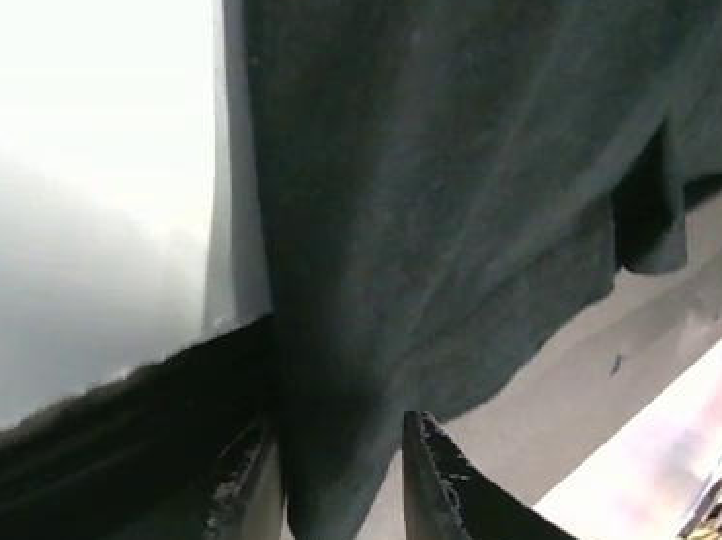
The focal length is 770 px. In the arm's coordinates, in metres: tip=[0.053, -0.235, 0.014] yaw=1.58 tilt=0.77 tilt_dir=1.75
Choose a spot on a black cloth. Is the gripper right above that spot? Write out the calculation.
Black cloth: pixel (504, 59)
Where the gripper would land: (334, 416)
Gap right in the picture ≈ 0.043 m
Gap up in the picture ≈ 0.058 m
Picture right, in the arm's axes = (cos(yaw), sin(yaw)) = (cos(1.58), sin(1.58)) = (-0.009, 1.000)
Picture up, in the arm's axes = (-sin(yaw), cos(yaw)) = (-1.000, -0.009)
Move = gap right × picture right + gap up × picture up = 0.043 × (-0.009, 1.000) + 0.058 × (-1.000, -0.009) = (-0.058, 0.042) m
New position = tip + move = (0.053, -0.235) + (-0.058, 0.042) = (-0.005, -0.193) m
Length of the move = √((-0.058)² + 0.042²) = 0.072 m
Lined up (within 0.02 m)? 0.072 ≥ 0.02, so no
